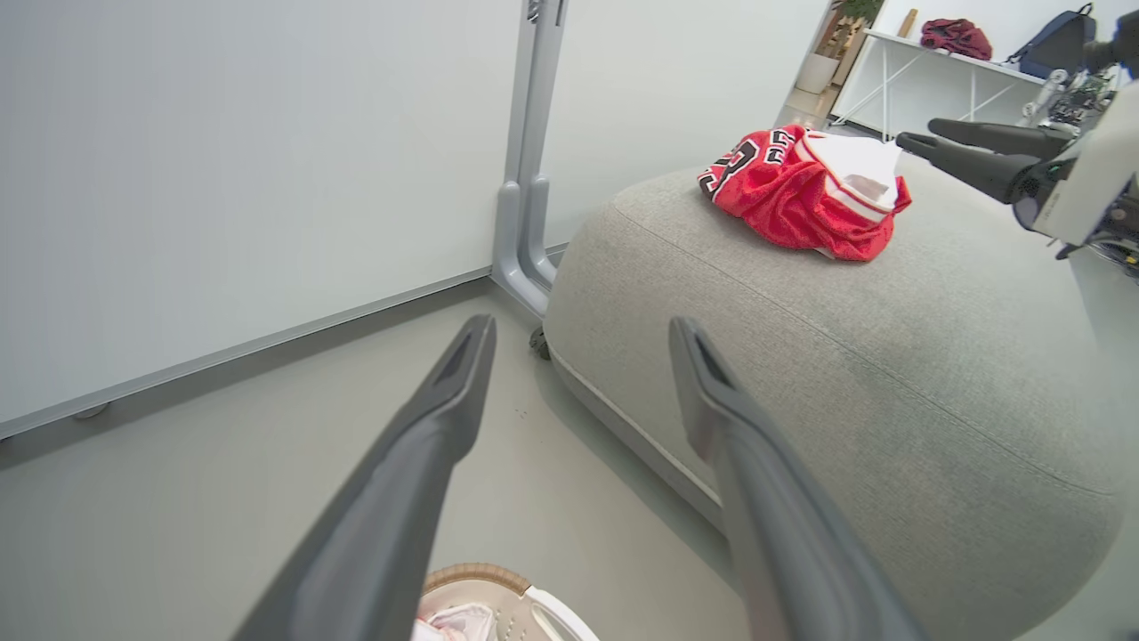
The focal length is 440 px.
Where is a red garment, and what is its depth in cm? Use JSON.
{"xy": [769, 183], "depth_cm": 40.6}
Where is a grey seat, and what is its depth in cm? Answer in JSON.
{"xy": [911, 357], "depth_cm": 35.0}
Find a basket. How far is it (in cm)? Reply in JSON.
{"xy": [536, 617], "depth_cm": 32.6}
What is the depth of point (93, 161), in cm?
35.4
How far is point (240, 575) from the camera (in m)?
0.405
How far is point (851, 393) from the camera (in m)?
0.354
